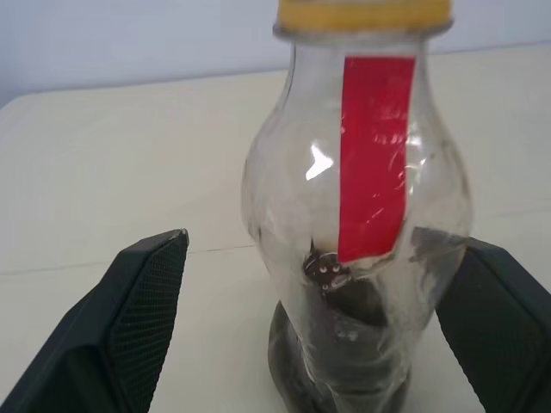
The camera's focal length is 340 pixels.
the spot at 482,251 z-depth (cm): 7.6
camera depth of the spot at 459,336 (cm): 8.0
relative depth the spot at 300,397 wrt the spot at 492,333 (cm): 5.2
the spot at 139,335 depth (cm): 6.7
the spot at 125,336 camera depth (cm): 6.2
the spot at 263,366 z-depth (cm): 14.6
Distance (the spot at 459,336, the spot at 263,366) (cm): 9.0
